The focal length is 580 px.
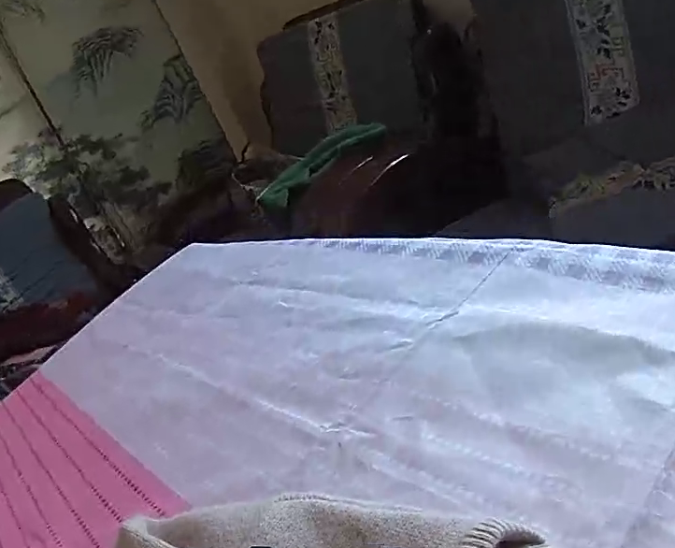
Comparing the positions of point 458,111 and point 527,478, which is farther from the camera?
point 458,111

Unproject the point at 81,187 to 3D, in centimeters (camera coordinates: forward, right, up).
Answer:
(177.9, -83.1, 32.3)

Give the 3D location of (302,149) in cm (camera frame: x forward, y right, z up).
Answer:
(163.5, -9.7, 36.2)

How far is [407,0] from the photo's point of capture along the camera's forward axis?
50.68 inches

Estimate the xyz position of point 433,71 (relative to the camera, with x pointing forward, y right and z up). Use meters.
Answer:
(1.297, 0.221, 0.487)

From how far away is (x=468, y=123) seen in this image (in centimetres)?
133.4

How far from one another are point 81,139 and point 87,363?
4.829ft

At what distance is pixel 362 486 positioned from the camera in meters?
0.247

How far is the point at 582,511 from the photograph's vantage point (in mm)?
190

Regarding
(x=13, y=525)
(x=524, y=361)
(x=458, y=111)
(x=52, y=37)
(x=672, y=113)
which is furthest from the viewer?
(x=52, y=37)

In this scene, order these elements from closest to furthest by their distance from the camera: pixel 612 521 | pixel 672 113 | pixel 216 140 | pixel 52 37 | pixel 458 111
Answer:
pixel 612 521, pixel 672 113, pixel 458 111, pixel 52 37, pixel 216 140

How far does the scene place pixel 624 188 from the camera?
36.53 inches

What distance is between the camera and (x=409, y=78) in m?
1.310

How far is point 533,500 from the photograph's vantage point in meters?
0.204

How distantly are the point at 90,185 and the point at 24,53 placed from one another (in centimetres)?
52.2

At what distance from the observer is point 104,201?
182.1 cm

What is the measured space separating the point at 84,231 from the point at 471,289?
4.367 feet

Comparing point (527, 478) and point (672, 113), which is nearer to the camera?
point (527, 478)

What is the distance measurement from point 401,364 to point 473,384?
0.164 ft

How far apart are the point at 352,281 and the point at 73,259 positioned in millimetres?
1214

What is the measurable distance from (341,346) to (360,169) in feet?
2.405

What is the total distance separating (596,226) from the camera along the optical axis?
0.913m
